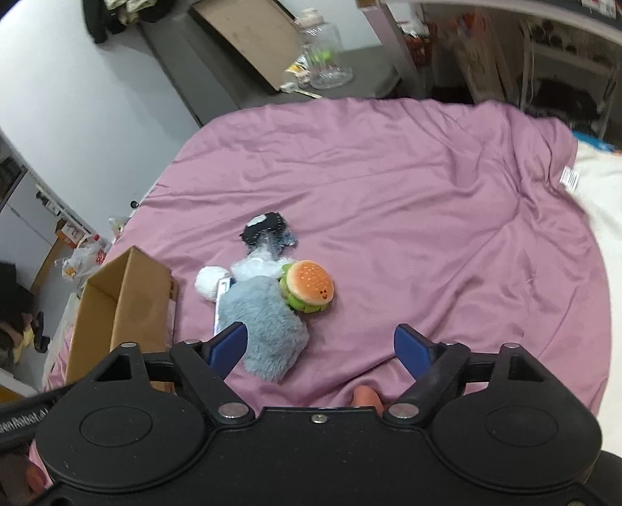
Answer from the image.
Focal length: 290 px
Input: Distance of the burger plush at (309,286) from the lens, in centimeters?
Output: 27.3
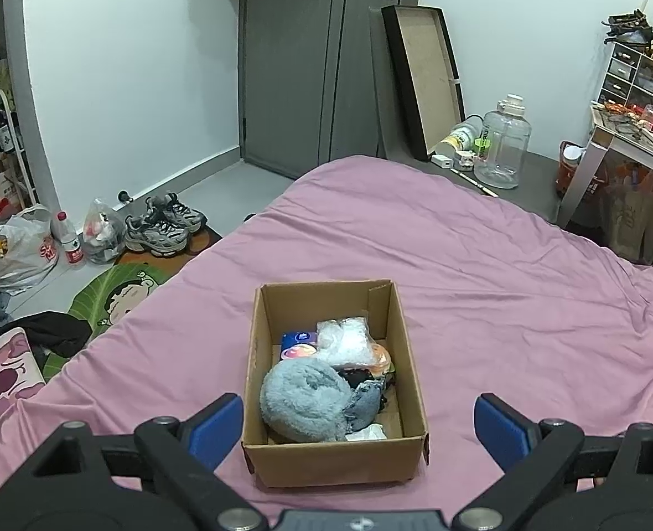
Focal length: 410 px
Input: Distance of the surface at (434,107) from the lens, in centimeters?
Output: 103.0
